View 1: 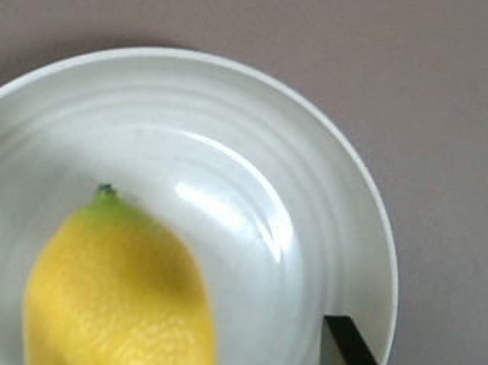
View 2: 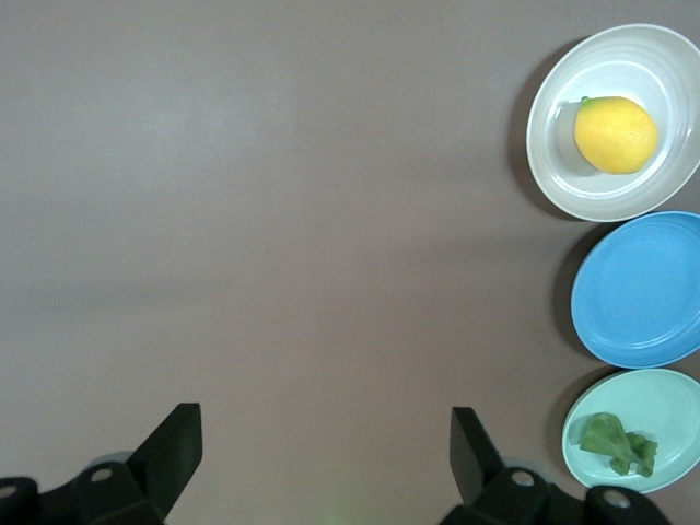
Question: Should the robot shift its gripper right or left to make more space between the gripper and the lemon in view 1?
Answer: right

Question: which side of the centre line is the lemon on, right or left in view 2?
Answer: right

